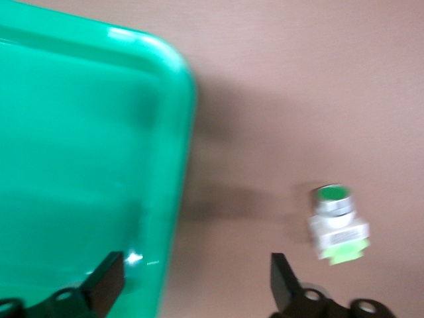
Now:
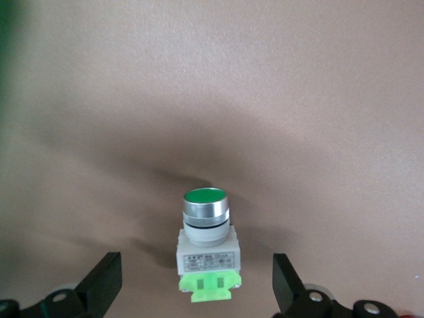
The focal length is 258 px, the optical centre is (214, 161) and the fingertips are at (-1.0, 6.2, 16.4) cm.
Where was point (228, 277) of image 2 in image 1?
[358, 244]
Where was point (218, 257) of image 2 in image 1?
[348, 233]
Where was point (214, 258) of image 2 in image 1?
[346, 234]
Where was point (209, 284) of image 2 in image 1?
[344, 251]
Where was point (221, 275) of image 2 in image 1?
[353, 243]
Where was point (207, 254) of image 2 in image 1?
[341, 233]
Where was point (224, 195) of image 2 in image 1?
[348, 192]
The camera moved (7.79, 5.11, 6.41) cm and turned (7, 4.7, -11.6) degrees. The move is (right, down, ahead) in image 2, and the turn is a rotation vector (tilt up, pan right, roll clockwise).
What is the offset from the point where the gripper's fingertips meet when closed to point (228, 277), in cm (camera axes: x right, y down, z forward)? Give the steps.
Same point in image 1: (358, 244)
Lens distortion: small
Corrected for the turn = (358, 244) rotated by (-7, -4.7, 11.6) degrees = (316, 302)
Shift in x = 316 - 228 = 88 px
Pixels from centre = 316 - 214 = 102 px
Depth = (focal length × move right - pixels from centre × move ahead) / shift = (258 × 7.79 - 102 × 6.41) / 88 = (2009.82 - 653.82) / 88 = 1356 / 88 = 15.4 cm
Right of the camera = (x - centre x) × depth / focal length = (228 - 214) × 15.4 / 258 = 0.8 cm
Down from the camera = (y - centre y) × depth / focal length = (277 - 161) × 15.4 / 258 = 6.9 cm
From the fingertips = (right, down, depth) - fingertips = (0.8, 6.9, 15.4) - (-1.0, 6.2, 16.4) = (1.8, 0.7, -1.0) cm
Between the fingers? yes
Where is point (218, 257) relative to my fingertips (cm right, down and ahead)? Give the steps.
Same point in image 1: (348, 233)
Lens distortion: small
Corrected for the turn = (348, 233) rotated by (-7, -4.7, 11.6) degrees = (308, 289)
Shift in x = 308 - 218 = 90 px
Pixels from centre = 308 - 214 = 94 px
Depth = (focal length × move right - pixels from centre × move ahead) / shift = (258 × 7.79 - 94 × 6.41) / 90 = (2009.82 - 602.54) / 90 = 1407.28 / 90 = 15.6 cm
Right of the camera = (x - centre x) × depth / focal length = (218 - 214) × 15.6 / 258 = 0.2 cm
Down from the camera = (y - centre y) × depth / focal length = (257 - 161) × 15.6 / 258 = 5.8 cm
From the fingertips = (right, down, depth) - fingertips = (0.2, 5.8, 15.6) - (-1.0, 6.2, 16.4) = (1.2, -0.4, -0.8) cm
Between the fingers? yes
